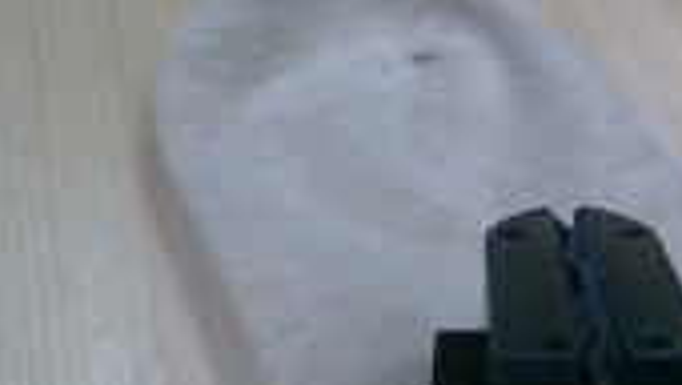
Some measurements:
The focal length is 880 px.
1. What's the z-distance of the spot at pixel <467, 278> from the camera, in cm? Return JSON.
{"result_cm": 14.6}
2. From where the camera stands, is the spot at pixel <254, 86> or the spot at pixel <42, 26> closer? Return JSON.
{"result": "spot at pixel <254, 86>"}
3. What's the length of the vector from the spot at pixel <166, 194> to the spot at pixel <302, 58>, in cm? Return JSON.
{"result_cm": 3.8}
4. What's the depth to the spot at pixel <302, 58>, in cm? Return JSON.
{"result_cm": 18.1}
